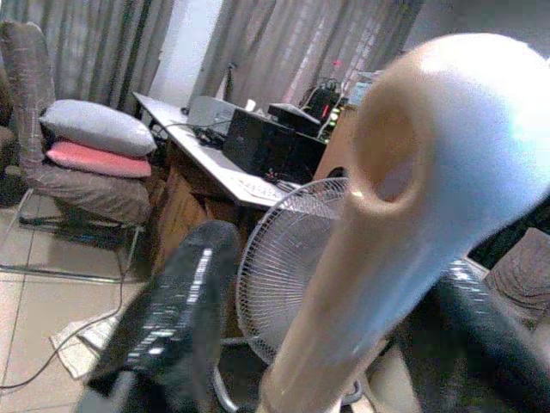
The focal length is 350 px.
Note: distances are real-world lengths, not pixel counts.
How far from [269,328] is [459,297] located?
726 millimetres

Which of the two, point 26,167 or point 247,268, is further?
point 26,167

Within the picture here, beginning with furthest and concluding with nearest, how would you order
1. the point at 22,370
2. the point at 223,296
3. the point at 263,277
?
the point at 22,370 → the point at 263,277 → the point at 223,296

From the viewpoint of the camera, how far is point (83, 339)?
1077mm

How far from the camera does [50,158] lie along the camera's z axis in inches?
48.35

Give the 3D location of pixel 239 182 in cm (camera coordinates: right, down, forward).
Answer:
(-11.1, -6.3, 100.6)

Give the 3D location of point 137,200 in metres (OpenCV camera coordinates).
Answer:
(-0.538, -0.015, 1.332)

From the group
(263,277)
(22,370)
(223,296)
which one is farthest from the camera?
(22,370)

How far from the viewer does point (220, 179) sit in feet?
3.16

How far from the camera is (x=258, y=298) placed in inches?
28.79

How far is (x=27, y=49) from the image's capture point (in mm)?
1086

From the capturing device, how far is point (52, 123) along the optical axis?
3.903 feet

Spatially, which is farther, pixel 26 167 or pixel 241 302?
pixel 26 167

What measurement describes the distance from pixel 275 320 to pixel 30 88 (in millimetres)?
1070

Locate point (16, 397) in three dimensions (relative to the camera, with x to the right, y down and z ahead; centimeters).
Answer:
(-67.5, 49.7, 90.4)

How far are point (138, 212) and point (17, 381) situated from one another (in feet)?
2.05

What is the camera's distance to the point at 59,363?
101.9 centimetres

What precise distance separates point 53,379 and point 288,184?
2.958 ft

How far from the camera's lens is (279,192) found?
1095 mm

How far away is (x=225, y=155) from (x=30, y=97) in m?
0.65

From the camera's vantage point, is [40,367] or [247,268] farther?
[40,367]

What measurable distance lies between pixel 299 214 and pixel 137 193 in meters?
0.84

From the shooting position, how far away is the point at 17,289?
1.19 m
